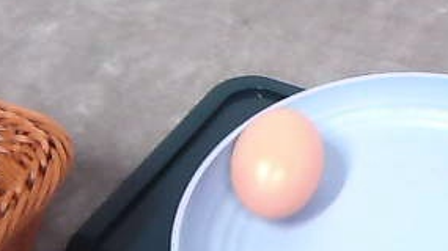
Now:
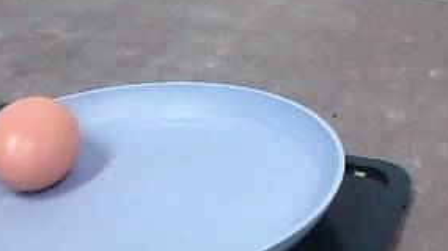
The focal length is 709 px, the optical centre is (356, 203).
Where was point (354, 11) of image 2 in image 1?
out of view
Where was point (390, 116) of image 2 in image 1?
out of view
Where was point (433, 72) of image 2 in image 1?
out of view
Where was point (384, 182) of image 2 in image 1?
out of view
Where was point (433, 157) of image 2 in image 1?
out of view
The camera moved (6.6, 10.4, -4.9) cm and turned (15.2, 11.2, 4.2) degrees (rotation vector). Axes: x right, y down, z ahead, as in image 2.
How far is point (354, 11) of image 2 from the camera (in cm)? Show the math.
Match in image 1: out of view, so can't triangulate
Depth by eye ≈ 64.6 cm
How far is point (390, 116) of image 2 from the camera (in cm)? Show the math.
Match in image 1: out of view, so can't triangulate
Depth by eye ≈ 47.1 cm
